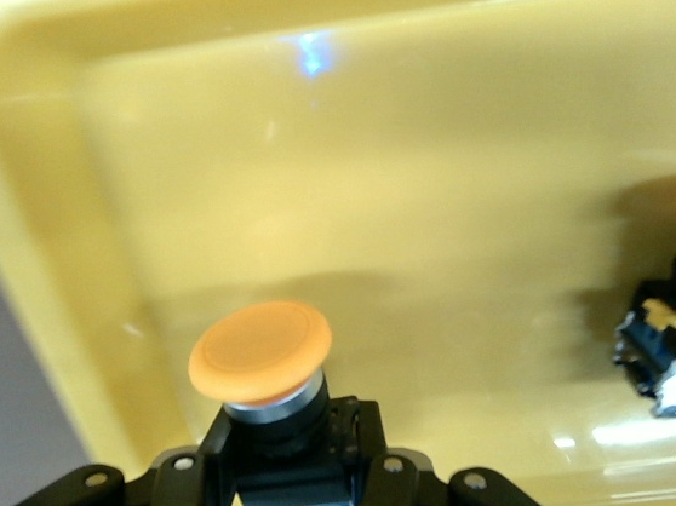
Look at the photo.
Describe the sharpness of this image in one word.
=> Blurry
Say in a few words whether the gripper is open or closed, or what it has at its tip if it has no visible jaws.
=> No open jaws visible; round orange tip
From this vantage point, how far off is the round orange-yellow cap located at <262, 354>?
=> About 12.4cm
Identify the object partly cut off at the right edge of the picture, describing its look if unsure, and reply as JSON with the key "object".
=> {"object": "dark mechanical or electronic-looking part with a yellowish piece"}
